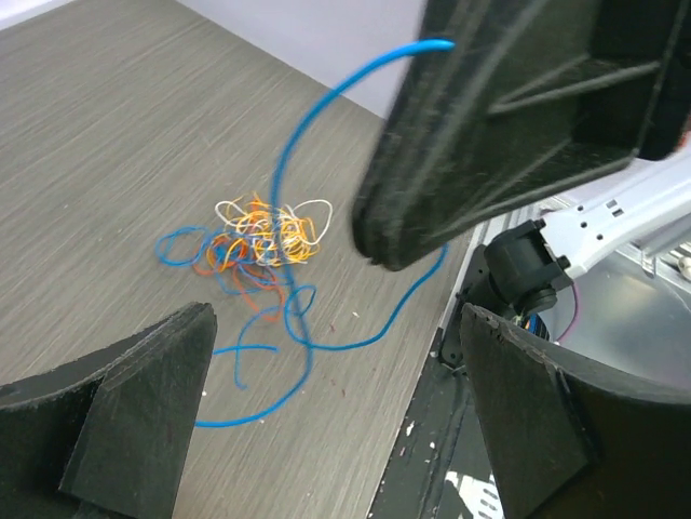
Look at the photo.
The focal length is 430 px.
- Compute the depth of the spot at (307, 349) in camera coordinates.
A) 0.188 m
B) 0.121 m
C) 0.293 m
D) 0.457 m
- D
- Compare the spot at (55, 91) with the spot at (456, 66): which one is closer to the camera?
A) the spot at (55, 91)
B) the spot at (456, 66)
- B
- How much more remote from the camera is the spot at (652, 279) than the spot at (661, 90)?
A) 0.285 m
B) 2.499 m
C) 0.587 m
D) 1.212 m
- C
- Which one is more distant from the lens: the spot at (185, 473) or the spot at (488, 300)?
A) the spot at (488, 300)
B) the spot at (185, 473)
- A
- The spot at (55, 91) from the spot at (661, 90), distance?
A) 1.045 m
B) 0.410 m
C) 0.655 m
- C
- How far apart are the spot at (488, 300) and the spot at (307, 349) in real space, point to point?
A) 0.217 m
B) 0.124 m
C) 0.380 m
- A
